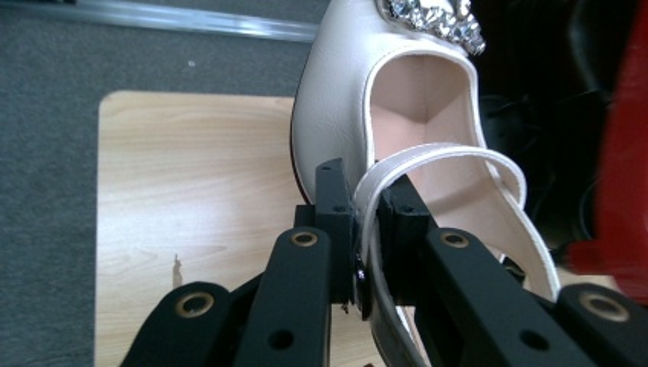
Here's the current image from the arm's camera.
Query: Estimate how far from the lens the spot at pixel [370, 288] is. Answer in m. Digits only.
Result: 0.088
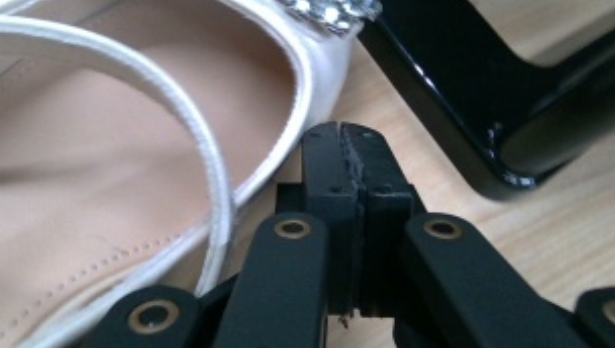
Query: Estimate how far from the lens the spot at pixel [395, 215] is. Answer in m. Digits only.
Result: 0.081
